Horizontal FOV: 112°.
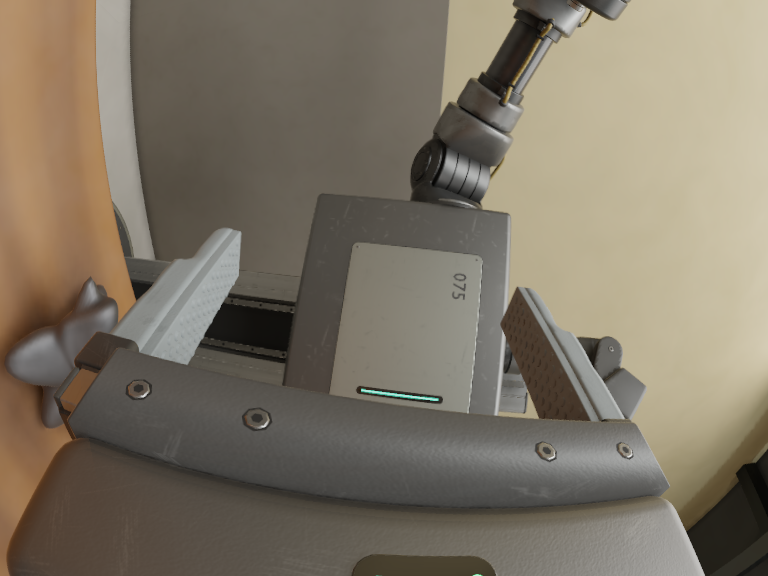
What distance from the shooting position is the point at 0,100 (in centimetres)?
10.2

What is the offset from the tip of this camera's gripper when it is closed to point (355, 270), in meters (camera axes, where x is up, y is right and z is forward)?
(0.019, -0.034, 0.340)

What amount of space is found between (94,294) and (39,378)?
5.2 centimetres

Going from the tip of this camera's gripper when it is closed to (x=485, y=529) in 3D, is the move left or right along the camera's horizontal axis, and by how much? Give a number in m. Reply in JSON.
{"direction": "right", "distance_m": 0.016}

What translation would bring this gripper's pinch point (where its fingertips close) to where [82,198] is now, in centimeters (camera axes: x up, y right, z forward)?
(4.8, -16.9, 2.1)

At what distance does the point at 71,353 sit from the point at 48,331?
0.052 feet

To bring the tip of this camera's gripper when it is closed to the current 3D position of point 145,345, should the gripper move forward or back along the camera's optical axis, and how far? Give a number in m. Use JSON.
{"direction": "back", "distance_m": 0.073}

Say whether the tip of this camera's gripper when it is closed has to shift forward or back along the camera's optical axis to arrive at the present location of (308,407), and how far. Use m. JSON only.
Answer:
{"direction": "back", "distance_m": 0.091}

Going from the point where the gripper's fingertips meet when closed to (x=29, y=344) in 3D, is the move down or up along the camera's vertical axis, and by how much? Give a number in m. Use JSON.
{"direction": "down", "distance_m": 0.029}

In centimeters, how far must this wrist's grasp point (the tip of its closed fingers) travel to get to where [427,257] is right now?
34.6

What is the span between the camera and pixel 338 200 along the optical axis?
0.52 meters

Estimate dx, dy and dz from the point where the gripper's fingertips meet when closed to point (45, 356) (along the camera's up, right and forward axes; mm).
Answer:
(-35, -158, -17)

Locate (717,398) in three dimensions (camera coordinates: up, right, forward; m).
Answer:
(-0.536, 1.617, 1.368)

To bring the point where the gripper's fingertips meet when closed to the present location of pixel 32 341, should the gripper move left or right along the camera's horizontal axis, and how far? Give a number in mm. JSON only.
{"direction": "left", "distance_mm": 162}

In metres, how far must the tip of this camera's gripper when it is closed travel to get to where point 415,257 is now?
0.34

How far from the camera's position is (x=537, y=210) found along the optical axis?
110.5cm

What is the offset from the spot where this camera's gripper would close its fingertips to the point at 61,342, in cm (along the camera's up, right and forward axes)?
(-2.9, -15.1, -1.1)

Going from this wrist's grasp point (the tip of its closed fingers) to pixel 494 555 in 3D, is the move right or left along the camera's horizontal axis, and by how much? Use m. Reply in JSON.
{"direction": "right", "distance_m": 0.017}

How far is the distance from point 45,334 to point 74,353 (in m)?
0.02

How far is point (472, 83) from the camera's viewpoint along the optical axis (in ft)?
1.60
